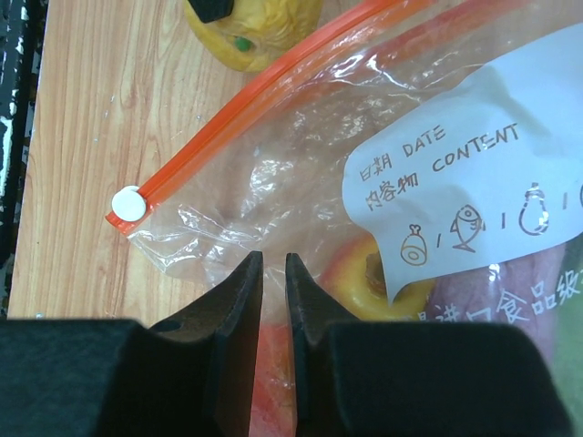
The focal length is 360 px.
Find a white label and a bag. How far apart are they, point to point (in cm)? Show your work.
White label: at (468, 184), depth ≈ 9.6 cm
Bag: at (404, 154), depth ≈ 10.7 cm
Difference across the image ≈ 1.7 cm
Depth difference = 10.7 - 9.6 = 1.1 cm
Distance = √(difference across the image² + depth difference²) = √(1.7² + 1.1²) = 2.0 cm
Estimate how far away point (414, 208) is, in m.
0.10
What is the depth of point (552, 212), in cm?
9.2
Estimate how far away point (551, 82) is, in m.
0.09
